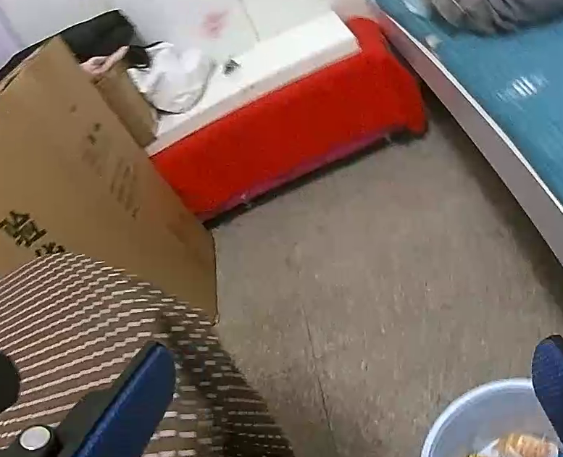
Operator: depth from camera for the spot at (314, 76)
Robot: I'd estimate 46.7 inches.
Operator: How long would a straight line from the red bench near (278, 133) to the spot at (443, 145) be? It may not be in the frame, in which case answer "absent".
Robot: That's roughly 19.8 inches.
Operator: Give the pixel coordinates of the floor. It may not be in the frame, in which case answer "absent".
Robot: (388, 278)
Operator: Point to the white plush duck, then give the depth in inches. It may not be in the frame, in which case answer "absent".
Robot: absent
